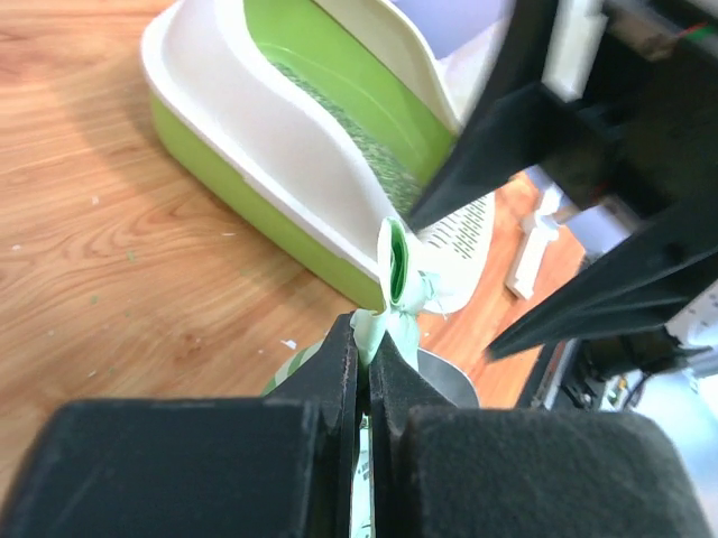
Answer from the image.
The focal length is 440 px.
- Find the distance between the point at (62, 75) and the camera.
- 367 mm
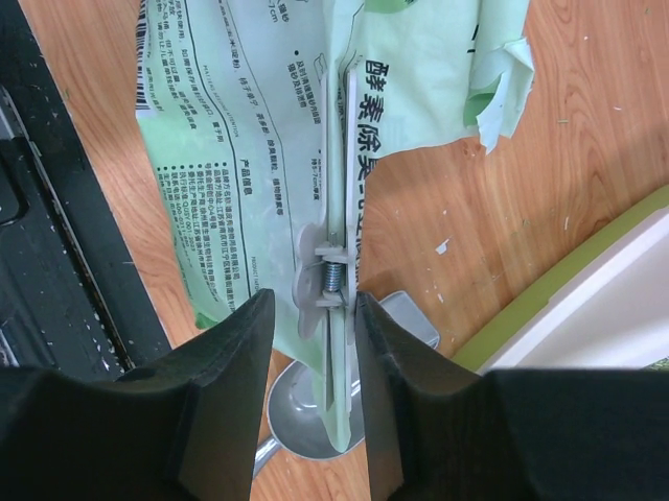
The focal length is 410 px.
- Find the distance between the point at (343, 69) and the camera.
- 144 mm
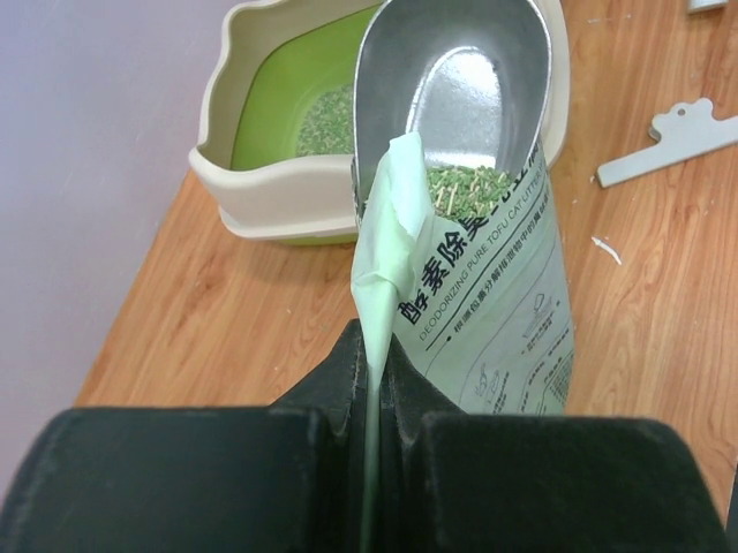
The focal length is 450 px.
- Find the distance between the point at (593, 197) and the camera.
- 402 mm
